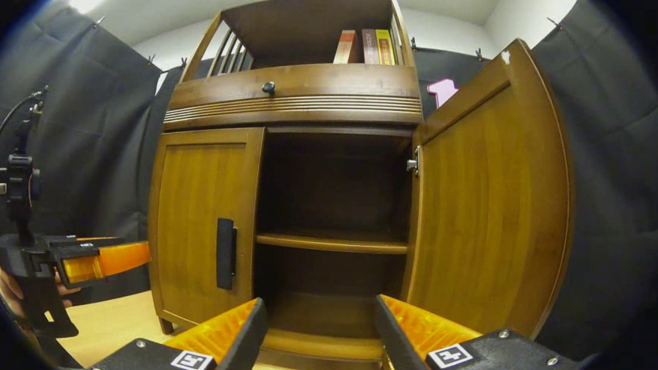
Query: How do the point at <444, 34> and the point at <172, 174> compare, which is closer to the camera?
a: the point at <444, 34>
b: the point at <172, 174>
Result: b
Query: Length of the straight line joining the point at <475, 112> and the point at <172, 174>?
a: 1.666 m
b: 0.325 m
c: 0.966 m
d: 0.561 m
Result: d
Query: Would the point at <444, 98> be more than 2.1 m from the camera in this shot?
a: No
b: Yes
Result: a
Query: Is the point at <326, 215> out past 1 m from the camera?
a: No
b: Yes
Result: a
